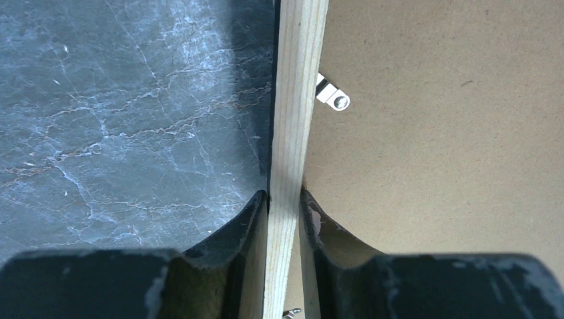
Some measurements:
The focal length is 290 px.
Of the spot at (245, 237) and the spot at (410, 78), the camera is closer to the spot at (245, 237).
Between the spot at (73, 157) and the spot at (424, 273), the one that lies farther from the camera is the spot at (73, 157).
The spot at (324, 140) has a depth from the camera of 140 mm.
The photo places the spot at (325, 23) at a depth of 102 mm.
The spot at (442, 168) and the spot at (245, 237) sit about 123 mm from each other.
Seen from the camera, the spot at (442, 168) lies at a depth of 157 mm.
